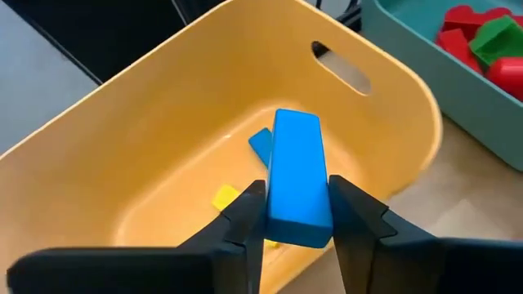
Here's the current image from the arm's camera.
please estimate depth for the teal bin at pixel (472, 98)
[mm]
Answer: about 202 millimeters
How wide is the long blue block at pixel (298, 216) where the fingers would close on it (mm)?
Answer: about 22 millimeters
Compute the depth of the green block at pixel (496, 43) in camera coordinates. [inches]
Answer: about 8.8 inches
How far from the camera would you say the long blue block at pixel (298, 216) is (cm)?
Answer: about 8.8 centimeters
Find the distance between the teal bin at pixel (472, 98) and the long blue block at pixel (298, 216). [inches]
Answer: about 7.8 inches
